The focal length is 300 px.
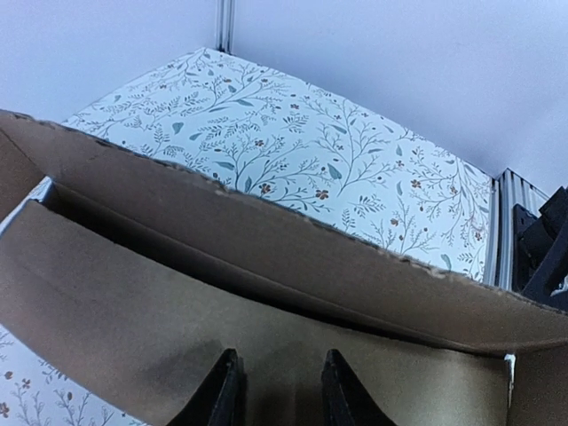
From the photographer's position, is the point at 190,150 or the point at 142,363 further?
the point at 190,150

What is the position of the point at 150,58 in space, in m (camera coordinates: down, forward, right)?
(-0.312, 0.537, -0.272)

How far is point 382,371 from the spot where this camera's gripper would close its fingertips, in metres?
0.038

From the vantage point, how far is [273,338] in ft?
0.333

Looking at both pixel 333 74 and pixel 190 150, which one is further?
pixel 333 74

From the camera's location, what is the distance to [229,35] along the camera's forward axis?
675 mm

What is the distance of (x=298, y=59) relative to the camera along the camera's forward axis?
63.5 centimetres

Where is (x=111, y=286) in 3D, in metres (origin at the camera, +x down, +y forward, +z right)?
(0.030, 0.103, -0.066)

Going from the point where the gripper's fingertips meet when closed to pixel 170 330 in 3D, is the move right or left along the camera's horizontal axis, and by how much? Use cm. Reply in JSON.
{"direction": "left", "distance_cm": 4.0}

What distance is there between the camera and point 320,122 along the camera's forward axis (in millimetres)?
505

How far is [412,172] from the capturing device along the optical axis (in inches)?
17.98

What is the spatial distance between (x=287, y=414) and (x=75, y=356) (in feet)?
0.259

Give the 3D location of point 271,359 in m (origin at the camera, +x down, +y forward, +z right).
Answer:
(0.053, 0.097, -0.004)

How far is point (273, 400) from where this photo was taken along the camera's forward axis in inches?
3.46

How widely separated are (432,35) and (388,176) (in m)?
0.295

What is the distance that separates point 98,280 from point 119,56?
53.5cm

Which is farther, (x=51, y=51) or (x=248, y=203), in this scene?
(x=51, y=51)

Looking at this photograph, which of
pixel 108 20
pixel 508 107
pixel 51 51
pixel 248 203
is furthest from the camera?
pixel 508 107

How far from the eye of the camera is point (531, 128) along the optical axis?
443 mm

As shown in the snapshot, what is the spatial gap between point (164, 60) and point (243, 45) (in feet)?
0.692

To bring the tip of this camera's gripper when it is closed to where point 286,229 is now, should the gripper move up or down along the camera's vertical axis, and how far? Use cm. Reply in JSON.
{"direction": "up", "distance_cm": 4.7}

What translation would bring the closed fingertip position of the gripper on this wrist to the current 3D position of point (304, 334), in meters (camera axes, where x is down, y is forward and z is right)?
(-0.007, 0.010, 0.008)

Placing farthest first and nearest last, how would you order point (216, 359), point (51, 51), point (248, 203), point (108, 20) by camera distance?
point (108, 20) → point (51, 51) → point (216, 359) → point (248, 203)

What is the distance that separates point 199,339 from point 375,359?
0.065 m

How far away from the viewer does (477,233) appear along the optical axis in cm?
39.5

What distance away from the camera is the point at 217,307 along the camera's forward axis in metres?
0.105

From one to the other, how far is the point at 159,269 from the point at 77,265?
0.037 metres
